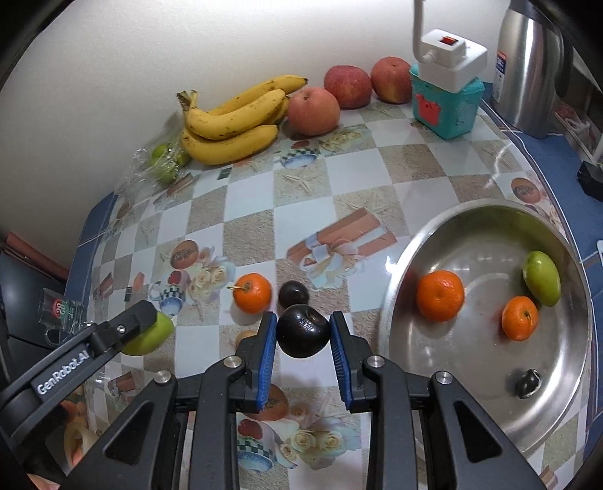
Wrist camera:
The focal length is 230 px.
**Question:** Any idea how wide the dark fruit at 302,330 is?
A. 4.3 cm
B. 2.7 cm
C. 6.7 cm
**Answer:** B

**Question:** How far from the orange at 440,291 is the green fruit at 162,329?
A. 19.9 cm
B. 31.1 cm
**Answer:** A

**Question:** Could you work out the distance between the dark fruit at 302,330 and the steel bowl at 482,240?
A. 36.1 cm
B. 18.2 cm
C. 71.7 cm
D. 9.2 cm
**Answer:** B

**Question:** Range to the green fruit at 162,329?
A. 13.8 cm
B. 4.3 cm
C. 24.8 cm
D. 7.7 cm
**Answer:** A

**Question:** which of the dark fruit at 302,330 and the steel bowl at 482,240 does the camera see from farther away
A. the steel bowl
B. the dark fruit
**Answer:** A

